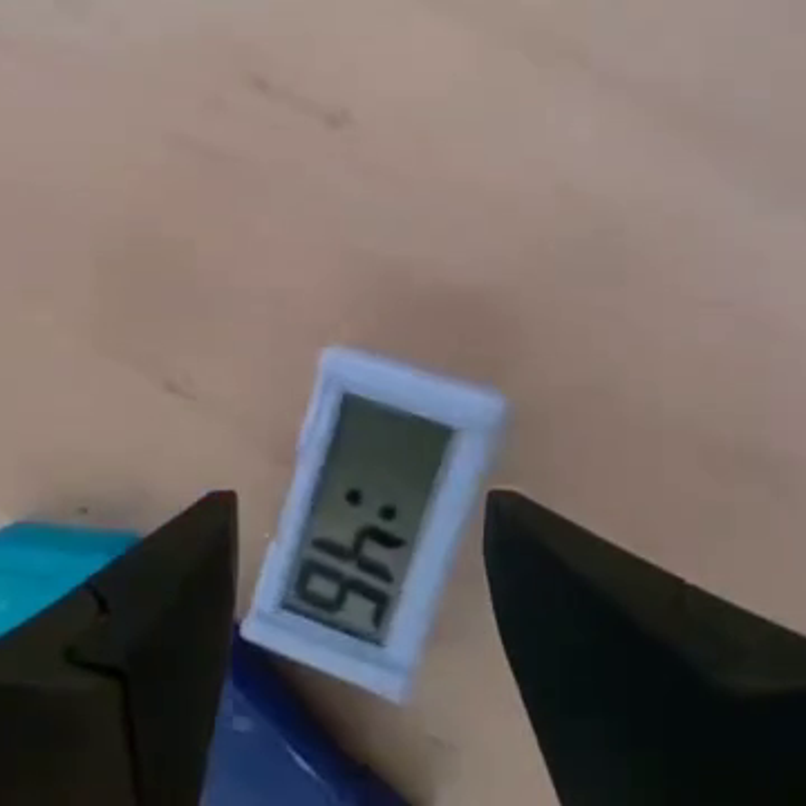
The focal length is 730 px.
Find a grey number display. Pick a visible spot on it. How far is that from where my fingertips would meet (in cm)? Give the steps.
Where the fingertips would meet: pixel (372, 520), depth ≈ 10.9 cm
Grey number display: pixel (377, 533), depth ≈ 14.2 cm
Forward = object depth − fingertip depth = 14.2 − 10.9 = 3.3 cm
Right of the fingertips ≈ 0.4 cm
Down from the fingertips ≈ 0.8 cm
Distance = √(forward² + right² + down²) = √(3.3² + 0.4² + 0.8²) = 3.4 cm
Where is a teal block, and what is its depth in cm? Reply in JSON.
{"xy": [45, 576], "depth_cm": 15.7}
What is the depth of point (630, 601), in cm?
7.0
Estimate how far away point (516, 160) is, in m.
0.136
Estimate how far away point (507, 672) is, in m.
0.152
